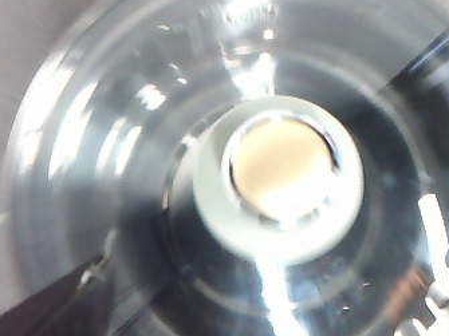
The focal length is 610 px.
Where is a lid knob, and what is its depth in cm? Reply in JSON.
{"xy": [278, 165], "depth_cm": 23.4}
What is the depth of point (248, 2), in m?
0.32
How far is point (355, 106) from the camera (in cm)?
39.7
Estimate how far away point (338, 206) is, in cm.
25.5
